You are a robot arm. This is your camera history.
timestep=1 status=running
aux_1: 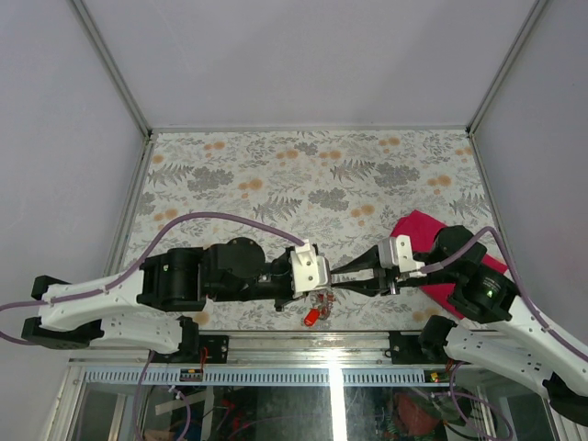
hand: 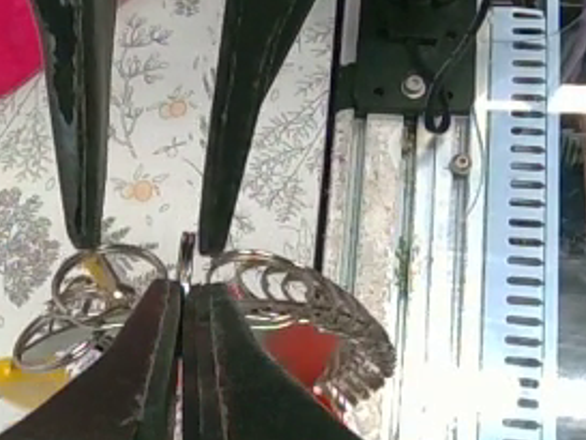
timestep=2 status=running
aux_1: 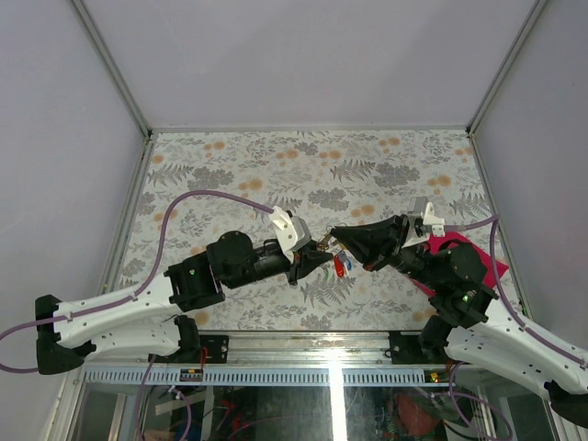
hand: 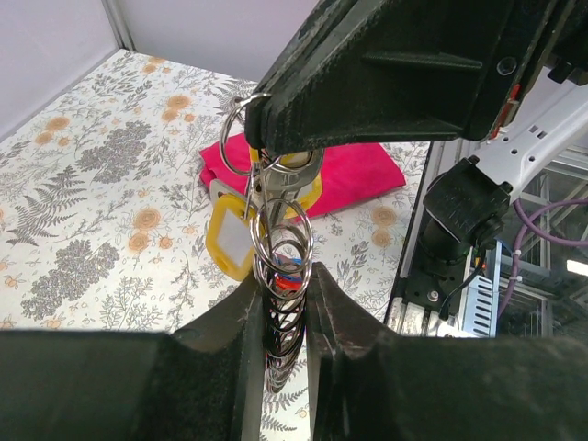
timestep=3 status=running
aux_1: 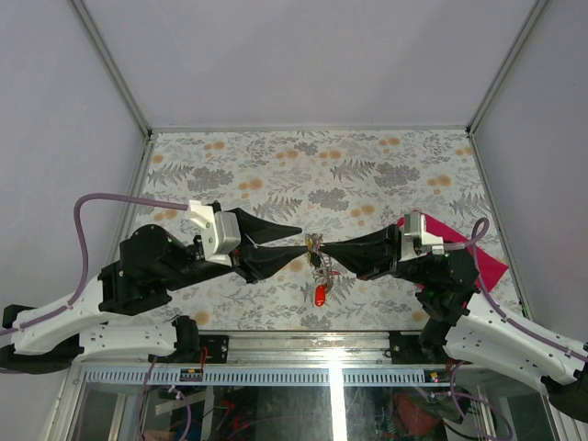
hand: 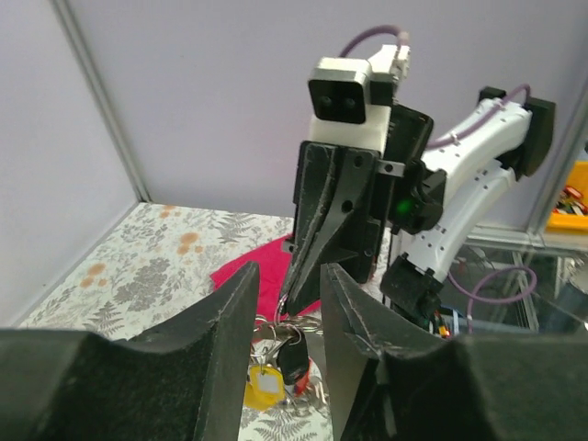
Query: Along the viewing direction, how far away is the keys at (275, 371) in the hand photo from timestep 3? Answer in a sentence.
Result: It's 230 mm away.
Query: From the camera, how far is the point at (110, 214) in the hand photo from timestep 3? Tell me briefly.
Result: 959 mm from the camera.
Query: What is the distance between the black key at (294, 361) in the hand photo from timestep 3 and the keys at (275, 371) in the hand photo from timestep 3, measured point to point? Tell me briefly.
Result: ~15 mm
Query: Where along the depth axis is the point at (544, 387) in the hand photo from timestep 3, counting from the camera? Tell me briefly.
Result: About 31 mm from the camera.
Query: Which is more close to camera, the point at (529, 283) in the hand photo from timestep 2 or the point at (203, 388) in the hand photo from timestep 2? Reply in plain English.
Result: The point at (203, 388) in the hand photo from timestep 2, it seems.
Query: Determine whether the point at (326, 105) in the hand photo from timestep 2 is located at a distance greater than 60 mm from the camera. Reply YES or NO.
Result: YES
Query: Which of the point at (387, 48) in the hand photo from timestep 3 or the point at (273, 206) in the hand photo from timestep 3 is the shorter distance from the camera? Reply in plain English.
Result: Going with the point at (387, 48) in the hand photo from timestep 3.
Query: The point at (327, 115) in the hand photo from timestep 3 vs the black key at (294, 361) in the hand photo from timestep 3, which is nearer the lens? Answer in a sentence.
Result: It looks like the black key at (294, 361) in the hand photo from timestep 3 is nearer.
